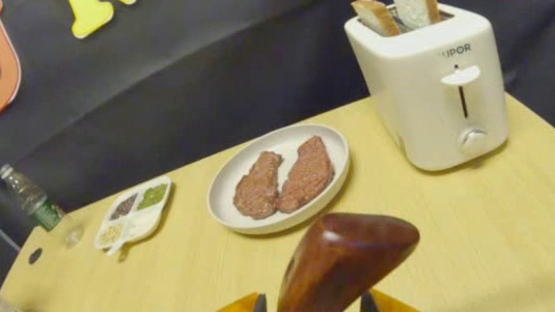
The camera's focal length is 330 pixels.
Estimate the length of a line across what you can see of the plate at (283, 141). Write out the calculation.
Actual size ≈ 20.7 cm
Edge pixels: (212, 214), (347, 146)
Size in the image = √((347 - 212)² + (214 - 146)²) = 151 px
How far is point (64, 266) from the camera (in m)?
0.510
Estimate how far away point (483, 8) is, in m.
0.561
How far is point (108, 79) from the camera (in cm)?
62.1
